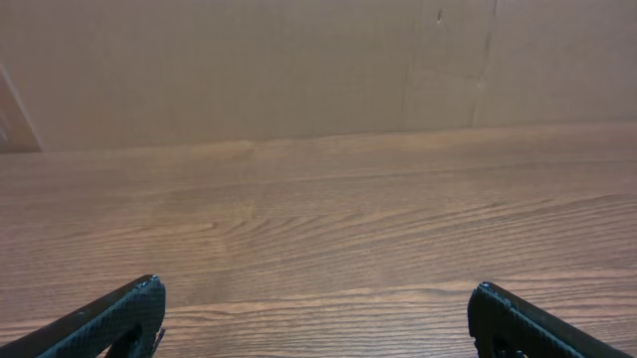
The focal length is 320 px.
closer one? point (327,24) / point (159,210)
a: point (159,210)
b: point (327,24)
a
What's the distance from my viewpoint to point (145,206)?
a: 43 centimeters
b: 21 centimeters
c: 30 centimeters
a
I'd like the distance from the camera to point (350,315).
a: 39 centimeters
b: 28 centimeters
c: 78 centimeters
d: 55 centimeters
b
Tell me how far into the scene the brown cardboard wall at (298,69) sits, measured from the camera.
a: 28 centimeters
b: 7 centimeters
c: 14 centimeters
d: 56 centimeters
d
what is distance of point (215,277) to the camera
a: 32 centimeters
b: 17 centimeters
a
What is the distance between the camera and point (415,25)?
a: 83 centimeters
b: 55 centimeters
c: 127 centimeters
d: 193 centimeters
b
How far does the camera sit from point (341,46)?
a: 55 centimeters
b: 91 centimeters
a
